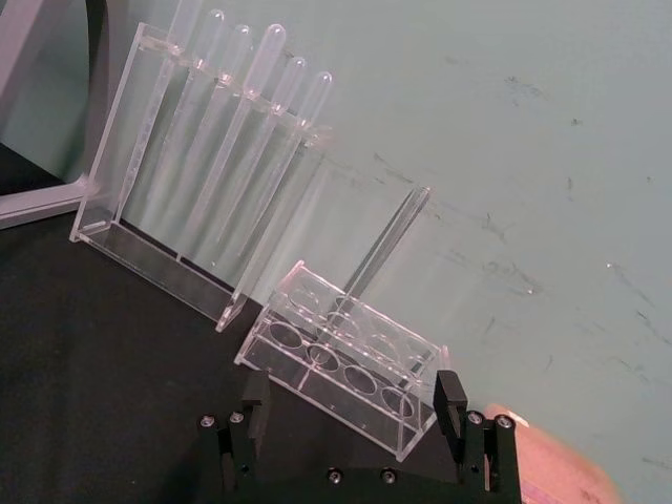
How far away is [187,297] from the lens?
361 millimetres

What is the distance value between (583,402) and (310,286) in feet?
0.894

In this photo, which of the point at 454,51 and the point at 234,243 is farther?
the point at 234,243

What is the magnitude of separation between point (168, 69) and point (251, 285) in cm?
20.1

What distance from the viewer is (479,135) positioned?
12.98 inches

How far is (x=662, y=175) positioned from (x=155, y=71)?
15.83 inches

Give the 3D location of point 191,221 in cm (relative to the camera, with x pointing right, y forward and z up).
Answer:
(-14.0, 40.7, 3.1)

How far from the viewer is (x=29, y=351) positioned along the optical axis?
0.810 feet

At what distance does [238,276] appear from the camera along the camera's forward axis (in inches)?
16.32

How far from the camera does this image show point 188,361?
0.302 meters

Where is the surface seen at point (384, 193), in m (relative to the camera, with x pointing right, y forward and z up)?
(0.045, 0.360, 0.051)

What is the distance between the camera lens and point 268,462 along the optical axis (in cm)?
26.5

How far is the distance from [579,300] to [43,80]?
539 mm

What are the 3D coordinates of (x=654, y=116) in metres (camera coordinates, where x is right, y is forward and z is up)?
(0.235, 0.300, 0.100)

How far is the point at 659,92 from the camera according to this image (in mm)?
295

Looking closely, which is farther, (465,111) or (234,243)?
(234,243)

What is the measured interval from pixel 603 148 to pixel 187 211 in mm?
363

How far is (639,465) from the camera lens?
1.250 ft

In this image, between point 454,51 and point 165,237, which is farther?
point 165,237

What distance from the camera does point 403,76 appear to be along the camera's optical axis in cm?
32.9

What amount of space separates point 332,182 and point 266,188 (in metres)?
0.063
